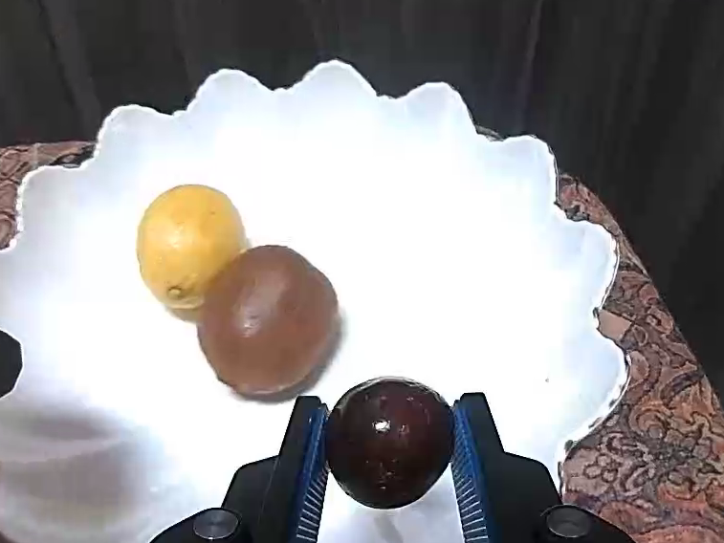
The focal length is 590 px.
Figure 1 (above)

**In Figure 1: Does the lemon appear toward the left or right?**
left

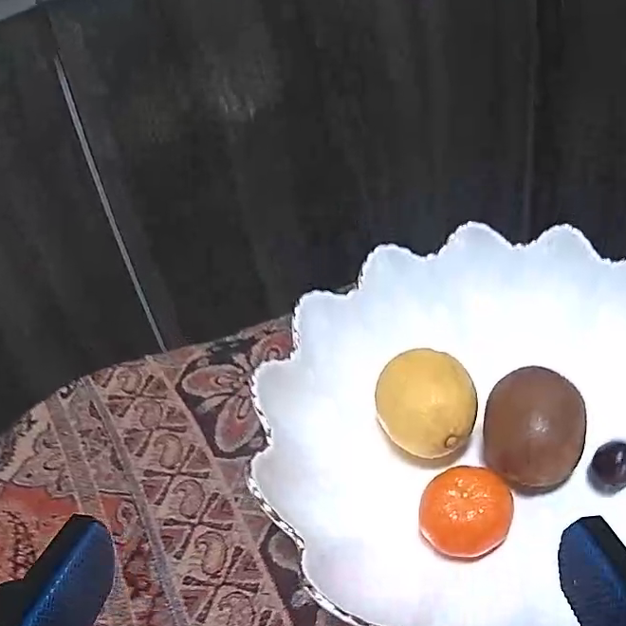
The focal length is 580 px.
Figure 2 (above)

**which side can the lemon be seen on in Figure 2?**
right

